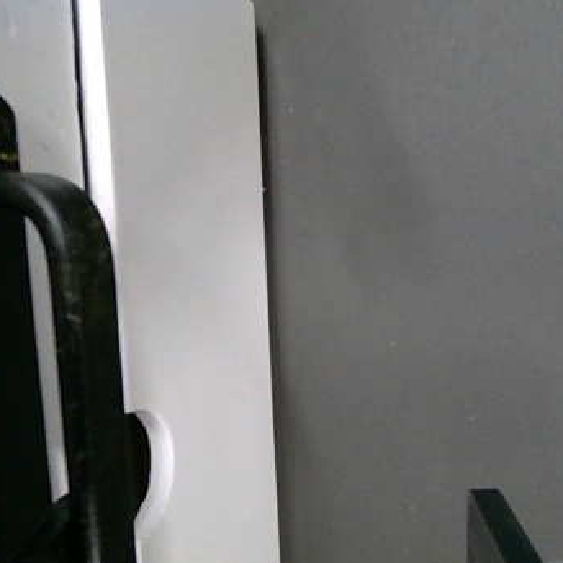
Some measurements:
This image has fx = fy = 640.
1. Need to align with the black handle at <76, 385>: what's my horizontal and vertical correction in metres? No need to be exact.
Left 0.04m, up 0.05m
